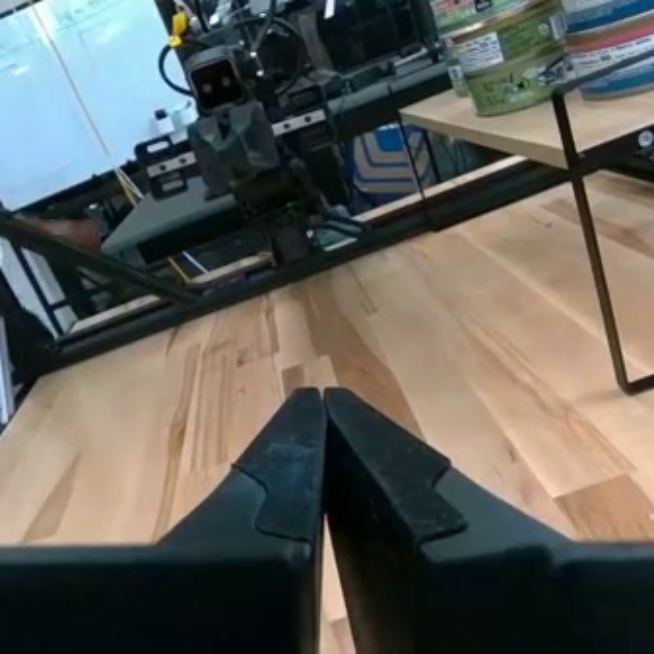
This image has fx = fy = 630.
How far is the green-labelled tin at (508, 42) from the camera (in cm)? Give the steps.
Actual size ~ 3.4 cm
Endpoints: (498, 14), (515, 59)
Size in the image = sqrt((515 - 498)**2 + (59 - 14)**2) = 48 px
Depth = focal length * actual size / size in the image = 630 * 3.4 / 48 = 44.6 cm
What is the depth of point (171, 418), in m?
0.555
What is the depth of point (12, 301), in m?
0.756
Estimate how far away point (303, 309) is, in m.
0.673
